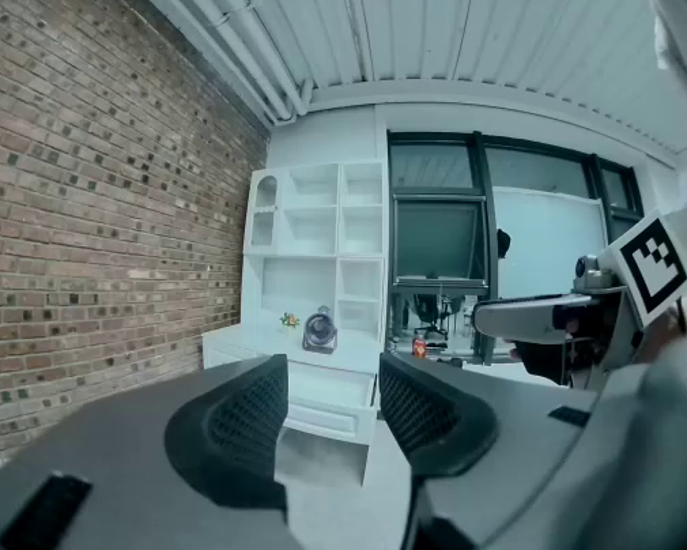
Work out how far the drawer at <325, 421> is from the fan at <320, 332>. The distance is about 434 millimetres.
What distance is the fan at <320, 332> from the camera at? Maybe 1000 millimetres.
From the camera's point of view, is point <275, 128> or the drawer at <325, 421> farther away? Farther: point <275, 128>
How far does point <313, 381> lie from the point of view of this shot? It's roughly 931 millimetres from the lens.
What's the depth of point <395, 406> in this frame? 87 millimetres, roughly.
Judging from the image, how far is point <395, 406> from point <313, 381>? Just about 970 millimetres.
